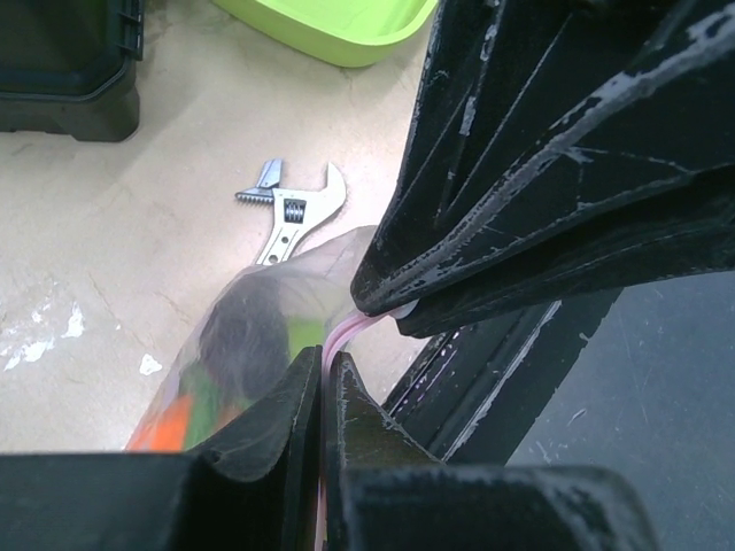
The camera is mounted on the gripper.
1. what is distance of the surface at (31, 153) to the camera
about 42 cm
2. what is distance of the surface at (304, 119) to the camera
about 48 cm
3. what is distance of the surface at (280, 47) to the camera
about 49 cm
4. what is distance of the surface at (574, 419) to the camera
about 48 cm
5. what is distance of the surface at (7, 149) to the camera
about 42 cm
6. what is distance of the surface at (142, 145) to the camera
about 44 cm
